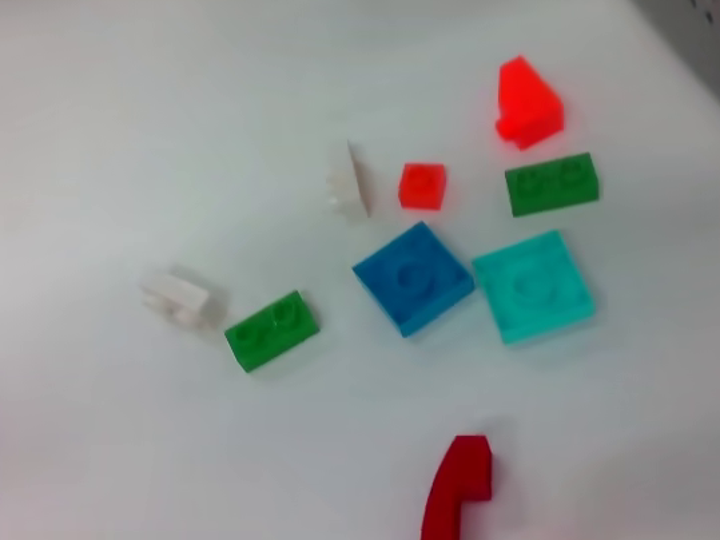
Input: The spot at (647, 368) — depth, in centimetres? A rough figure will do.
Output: ~26 centimetres
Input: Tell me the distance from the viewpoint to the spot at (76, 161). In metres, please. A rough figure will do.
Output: ~0.38 metres
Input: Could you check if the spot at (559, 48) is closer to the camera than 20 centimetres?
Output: No
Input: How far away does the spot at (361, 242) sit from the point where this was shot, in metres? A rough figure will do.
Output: ~0.32 metres
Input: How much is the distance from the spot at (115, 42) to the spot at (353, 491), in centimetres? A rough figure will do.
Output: ~27 centimetres
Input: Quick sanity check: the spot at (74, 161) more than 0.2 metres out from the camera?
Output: Yes
